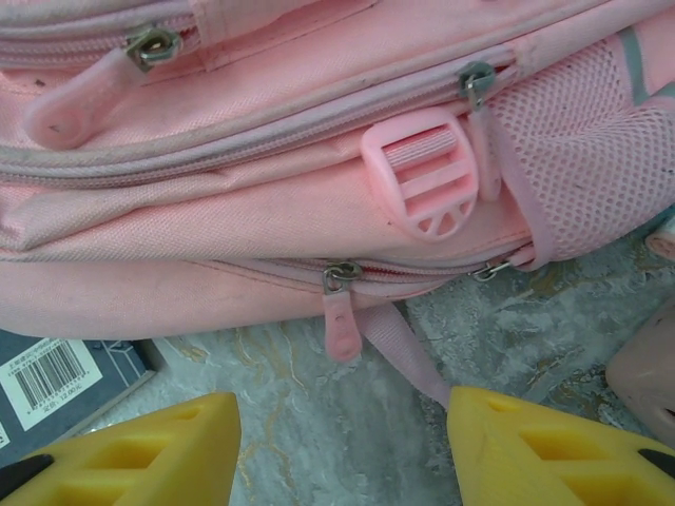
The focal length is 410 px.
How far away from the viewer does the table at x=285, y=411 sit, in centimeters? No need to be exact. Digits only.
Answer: 17
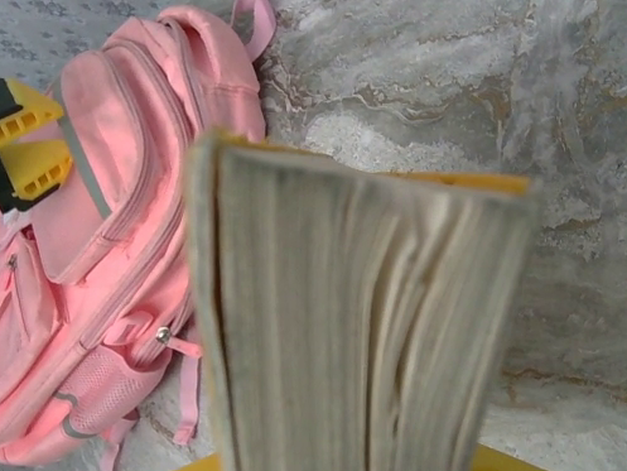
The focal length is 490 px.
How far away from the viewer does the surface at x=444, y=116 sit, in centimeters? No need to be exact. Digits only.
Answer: 30
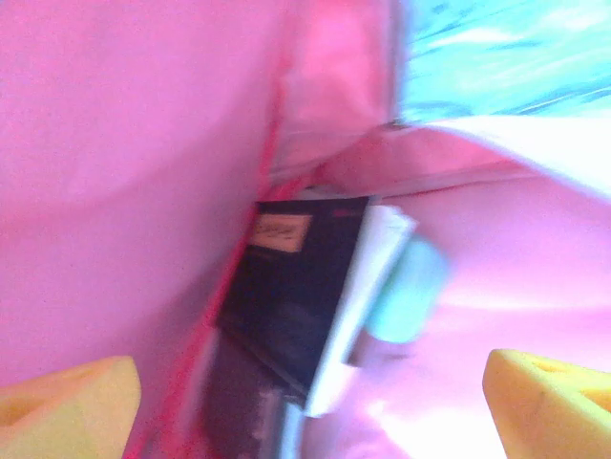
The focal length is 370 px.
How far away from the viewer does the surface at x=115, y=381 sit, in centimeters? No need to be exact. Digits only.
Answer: 8
